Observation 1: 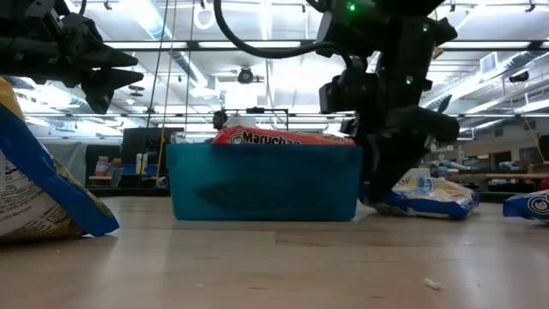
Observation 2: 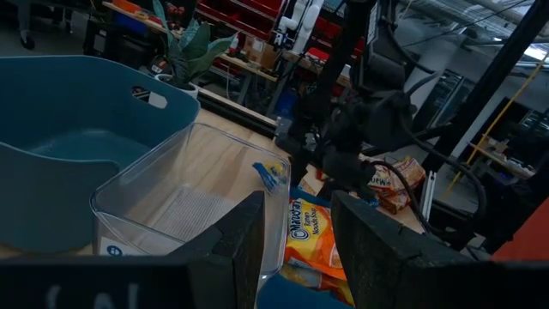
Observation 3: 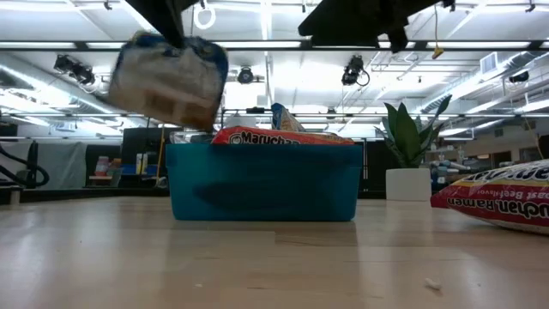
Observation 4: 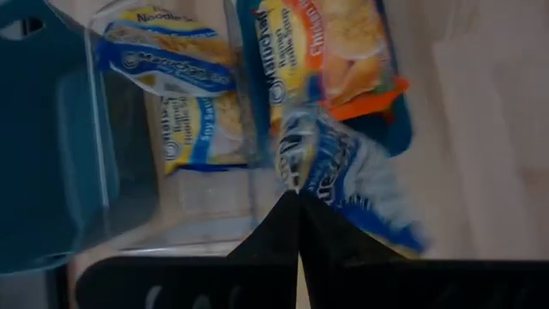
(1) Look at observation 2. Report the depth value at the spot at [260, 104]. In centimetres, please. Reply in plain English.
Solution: I'd estimate 346.4 centimeters.
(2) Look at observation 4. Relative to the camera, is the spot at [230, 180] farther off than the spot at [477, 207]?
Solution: yes
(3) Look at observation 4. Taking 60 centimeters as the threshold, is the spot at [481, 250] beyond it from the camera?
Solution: no
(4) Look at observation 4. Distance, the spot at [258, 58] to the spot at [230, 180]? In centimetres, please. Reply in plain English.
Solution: 14.1 centimeters
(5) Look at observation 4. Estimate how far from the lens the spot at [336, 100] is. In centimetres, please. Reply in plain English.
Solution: It's roughly 23.2 centimeters from the lens.
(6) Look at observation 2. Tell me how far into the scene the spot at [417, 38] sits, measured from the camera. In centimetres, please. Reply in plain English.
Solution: About 438.3 centimeters from the camera.
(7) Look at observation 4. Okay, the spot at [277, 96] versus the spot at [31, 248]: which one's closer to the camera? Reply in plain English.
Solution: Pretty sure it's the spot at [277, 96].
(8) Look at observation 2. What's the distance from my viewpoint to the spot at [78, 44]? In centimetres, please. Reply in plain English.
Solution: The depth is 338.0 centimeters.
